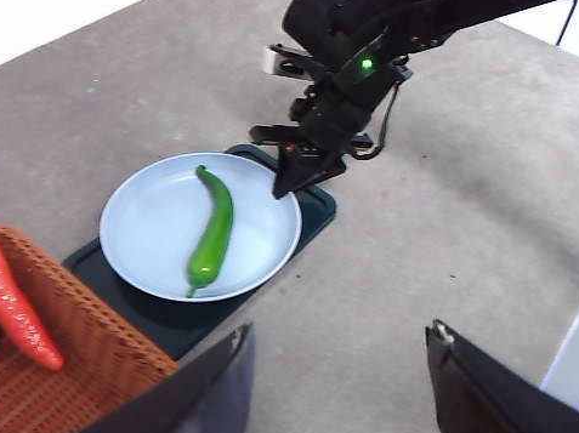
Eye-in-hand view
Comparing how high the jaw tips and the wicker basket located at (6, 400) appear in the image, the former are higher.
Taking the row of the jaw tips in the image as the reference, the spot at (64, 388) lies below it.
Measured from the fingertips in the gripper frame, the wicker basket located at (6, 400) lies 27.8 cm left, 22.2 cm down and 26.5 cm forward.
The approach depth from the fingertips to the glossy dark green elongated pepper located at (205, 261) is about 39.0 cm.
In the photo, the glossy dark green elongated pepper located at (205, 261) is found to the left of the gripper.
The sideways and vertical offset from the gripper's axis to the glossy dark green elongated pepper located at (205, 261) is 13.7 cm left and 15.2 cm down.
